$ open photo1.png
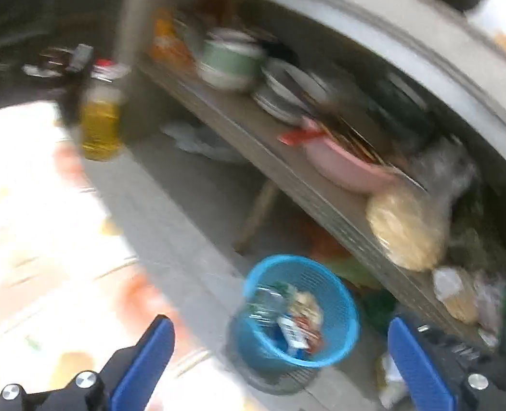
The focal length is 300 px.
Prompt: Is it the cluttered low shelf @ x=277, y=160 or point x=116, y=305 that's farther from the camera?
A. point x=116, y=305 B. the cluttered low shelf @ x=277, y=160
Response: B. the cluttered low shelf @ x=277, y=160

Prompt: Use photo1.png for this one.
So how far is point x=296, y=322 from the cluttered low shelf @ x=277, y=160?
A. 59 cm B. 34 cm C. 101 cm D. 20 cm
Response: B. 34 cm

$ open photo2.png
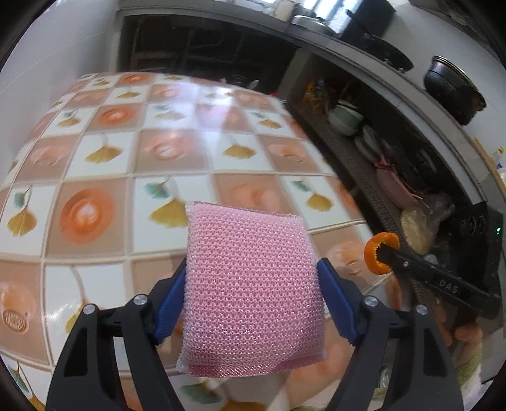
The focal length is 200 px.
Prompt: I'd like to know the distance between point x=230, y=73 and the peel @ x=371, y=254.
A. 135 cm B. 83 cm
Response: A. 135 cm

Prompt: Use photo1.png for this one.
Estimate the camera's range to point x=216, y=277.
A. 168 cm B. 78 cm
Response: B. 78 cm

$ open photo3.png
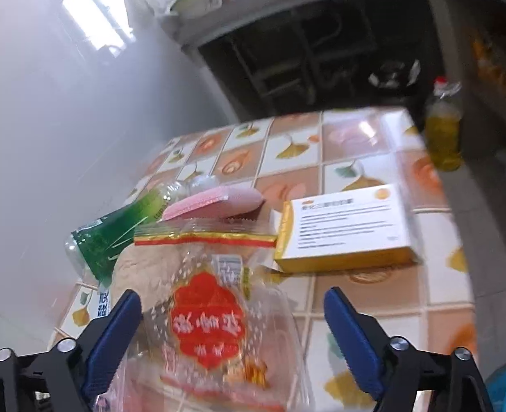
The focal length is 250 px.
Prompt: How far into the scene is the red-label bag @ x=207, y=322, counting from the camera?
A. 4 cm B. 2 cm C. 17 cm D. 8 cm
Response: C. 17 cm

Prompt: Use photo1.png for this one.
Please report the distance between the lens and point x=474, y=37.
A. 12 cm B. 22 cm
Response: B. 22 cm

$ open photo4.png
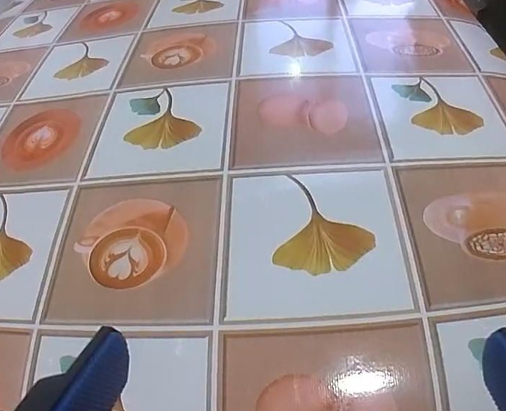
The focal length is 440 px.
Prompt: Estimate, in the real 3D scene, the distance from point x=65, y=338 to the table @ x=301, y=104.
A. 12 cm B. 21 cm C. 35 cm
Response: B. 21 cm

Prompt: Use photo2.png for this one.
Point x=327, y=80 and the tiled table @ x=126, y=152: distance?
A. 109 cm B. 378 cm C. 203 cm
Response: A. 109 cm

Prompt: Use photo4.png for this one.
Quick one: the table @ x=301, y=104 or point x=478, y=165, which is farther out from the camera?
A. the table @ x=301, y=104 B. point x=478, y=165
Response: A. the table @ x=301, y=104

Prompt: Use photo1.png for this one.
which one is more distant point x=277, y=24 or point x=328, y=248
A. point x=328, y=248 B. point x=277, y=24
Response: B. point x=277, y=24

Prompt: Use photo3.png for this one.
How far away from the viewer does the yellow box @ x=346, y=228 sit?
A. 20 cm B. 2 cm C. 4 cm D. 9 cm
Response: A. 20 cm

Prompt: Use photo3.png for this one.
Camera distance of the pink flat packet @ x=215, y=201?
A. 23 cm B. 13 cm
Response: A. 23 cm

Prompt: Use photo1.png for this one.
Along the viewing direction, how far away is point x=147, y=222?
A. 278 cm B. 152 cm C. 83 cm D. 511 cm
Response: C. 83 cm

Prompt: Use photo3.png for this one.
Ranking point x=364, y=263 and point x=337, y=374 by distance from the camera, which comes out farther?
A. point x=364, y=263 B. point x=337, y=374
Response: A. point x=364, y=263

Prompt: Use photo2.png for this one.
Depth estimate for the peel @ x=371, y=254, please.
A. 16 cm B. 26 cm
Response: A. 16 cm

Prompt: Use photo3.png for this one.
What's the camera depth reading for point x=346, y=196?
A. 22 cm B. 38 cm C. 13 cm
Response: A. 22 cm

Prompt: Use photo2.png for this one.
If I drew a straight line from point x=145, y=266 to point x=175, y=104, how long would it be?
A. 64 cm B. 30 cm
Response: B. 30 cm

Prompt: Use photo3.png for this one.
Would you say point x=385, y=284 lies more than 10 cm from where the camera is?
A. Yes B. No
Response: A. Yes

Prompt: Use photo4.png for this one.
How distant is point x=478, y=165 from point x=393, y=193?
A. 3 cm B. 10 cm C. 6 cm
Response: C. 6 cm

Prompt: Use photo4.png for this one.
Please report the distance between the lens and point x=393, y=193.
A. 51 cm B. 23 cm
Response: B. 23 cm

